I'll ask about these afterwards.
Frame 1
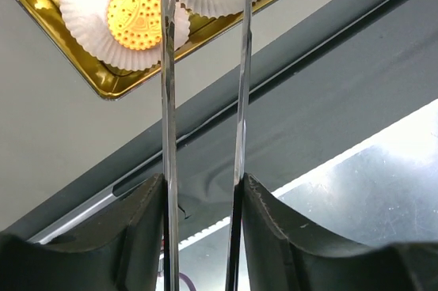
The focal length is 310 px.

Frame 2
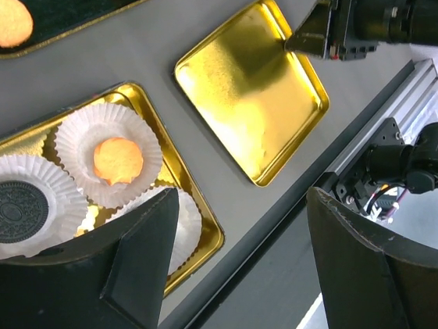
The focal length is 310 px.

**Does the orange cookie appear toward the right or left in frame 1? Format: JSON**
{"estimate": "left"}

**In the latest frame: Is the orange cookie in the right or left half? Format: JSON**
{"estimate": "left"}

